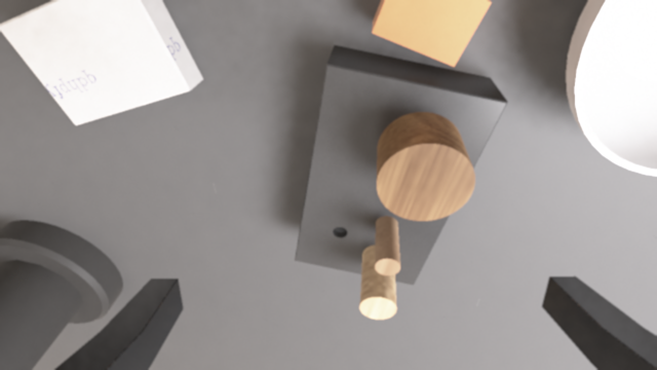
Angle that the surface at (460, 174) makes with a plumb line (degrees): 90
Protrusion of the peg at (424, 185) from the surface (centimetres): 2
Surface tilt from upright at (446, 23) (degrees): 90
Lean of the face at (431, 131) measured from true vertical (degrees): 0
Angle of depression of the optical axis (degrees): 53
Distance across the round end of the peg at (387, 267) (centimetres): 1
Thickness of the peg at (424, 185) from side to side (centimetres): 3
